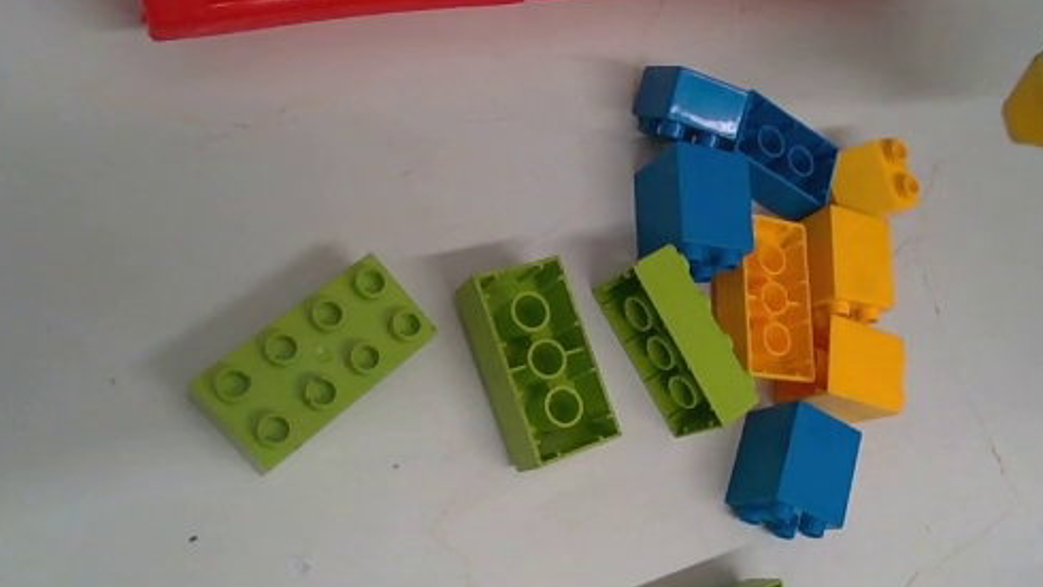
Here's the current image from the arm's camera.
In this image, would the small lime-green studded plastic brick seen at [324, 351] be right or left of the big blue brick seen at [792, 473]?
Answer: Left
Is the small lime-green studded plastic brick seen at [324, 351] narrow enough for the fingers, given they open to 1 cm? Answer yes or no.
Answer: No
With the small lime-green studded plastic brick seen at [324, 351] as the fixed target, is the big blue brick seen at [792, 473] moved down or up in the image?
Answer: Up
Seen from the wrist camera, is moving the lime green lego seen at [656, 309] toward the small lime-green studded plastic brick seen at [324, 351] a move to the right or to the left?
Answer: Left
